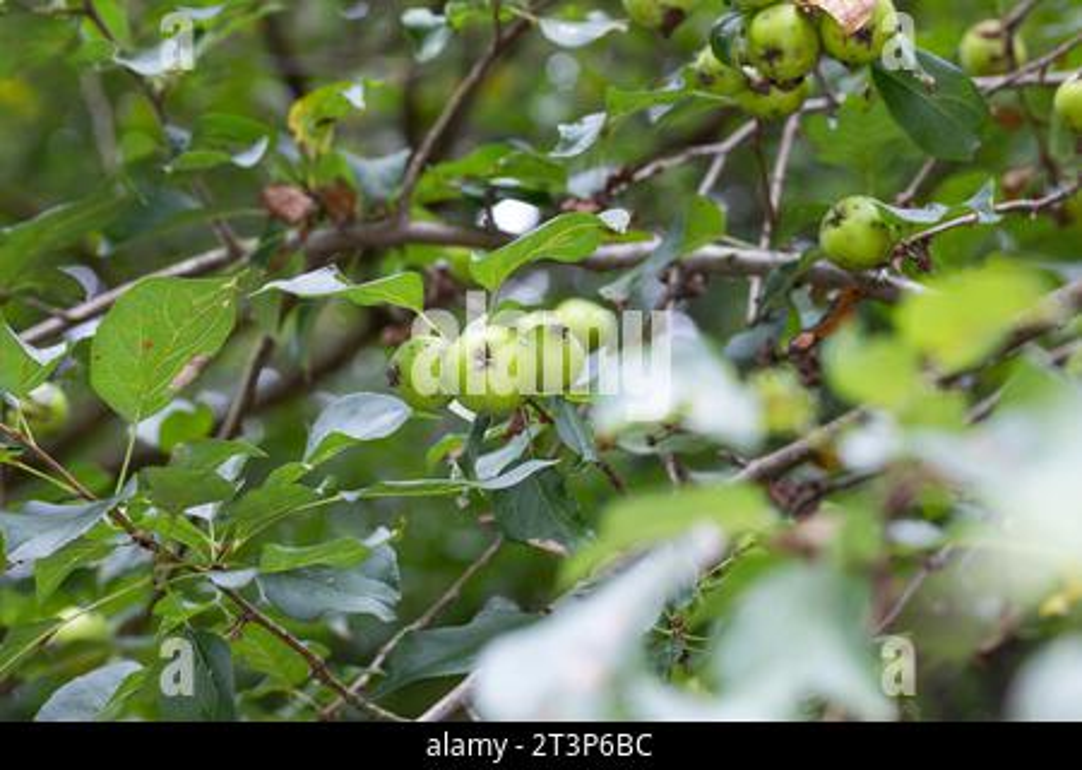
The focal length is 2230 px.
* **the cluster of green apples located at <503, 359>–point <886, 386> distance:** 282 mm
* **distance from camera to the cluster of green apples located at <503, 359>:** 777 mm
* **the green apple located at <484, 369> camera depth:** 776 mm
* **the green leaf located at <672, 520> depth (from camera):** 515 mm
* **farthest of point <900, 448> and point <878, 244>:** point <878, 244>
